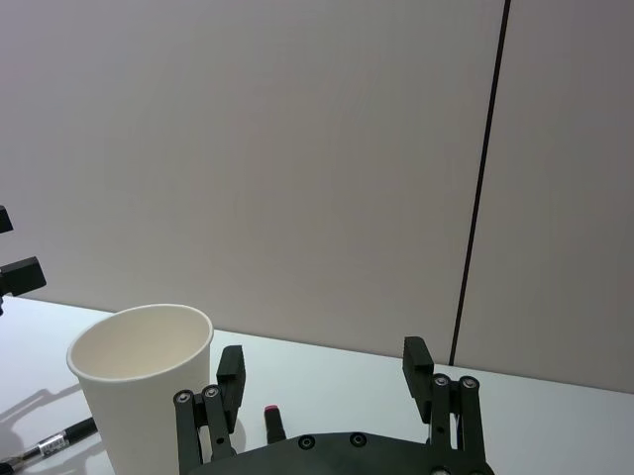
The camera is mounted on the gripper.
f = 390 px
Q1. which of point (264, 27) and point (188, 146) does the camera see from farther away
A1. point (188, 146)

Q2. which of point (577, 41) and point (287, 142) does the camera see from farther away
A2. point (287, 142)

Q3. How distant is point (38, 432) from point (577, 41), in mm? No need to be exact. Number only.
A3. 539

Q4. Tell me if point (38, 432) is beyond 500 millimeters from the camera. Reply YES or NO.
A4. NO

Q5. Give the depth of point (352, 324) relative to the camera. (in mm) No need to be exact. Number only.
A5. 427

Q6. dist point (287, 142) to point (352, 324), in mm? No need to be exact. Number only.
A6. 205

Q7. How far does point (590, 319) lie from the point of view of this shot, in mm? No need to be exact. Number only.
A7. 356

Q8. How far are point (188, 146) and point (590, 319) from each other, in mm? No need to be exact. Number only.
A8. 424

